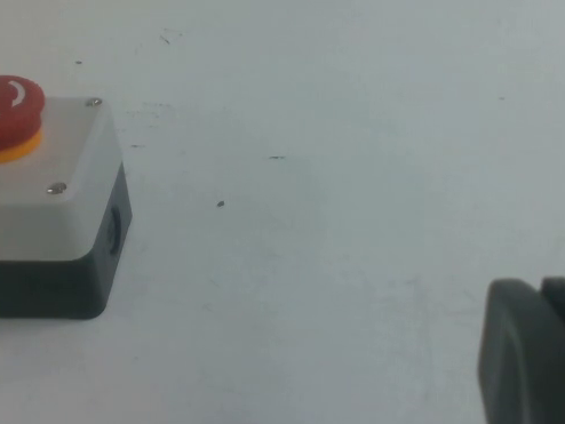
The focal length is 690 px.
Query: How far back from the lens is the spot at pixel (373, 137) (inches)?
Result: Somewhere near 15.4 inches.
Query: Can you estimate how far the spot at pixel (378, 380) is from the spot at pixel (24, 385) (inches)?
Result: Somewhere around 5.4 inches.
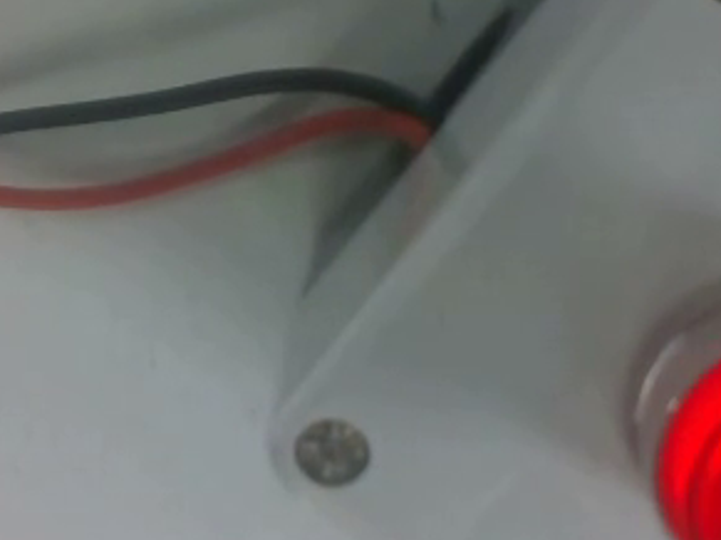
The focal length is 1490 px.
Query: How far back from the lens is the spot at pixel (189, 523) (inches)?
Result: Somewhere near 8.8 inches.
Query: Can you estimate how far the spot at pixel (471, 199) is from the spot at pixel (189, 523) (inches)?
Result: Somewhere around 4.1 inches.
